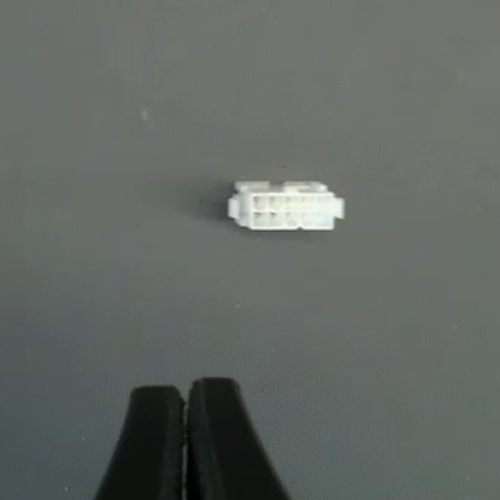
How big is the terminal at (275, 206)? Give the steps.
Physical size ≈ 3.2 cm
Edge pixels: (228, 206), (344, 206)
Size in the image = 344 - 228 = 116 px
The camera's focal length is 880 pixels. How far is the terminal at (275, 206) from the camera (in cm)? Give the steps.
Distance from the camera = focal length × physical size / size in the image = 880 × 3.2 / 116 = 24.3 cm
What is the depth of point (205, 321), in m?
0.263
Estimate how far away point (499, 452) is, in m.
0.271
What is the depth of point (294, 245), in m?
0.261
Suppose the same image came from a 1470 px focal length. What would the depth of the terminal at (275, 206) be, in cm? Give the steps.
Distance from the camera = focal length × physical size / size in the image = 1470 × 3.2 / 116 = 40.6 cm
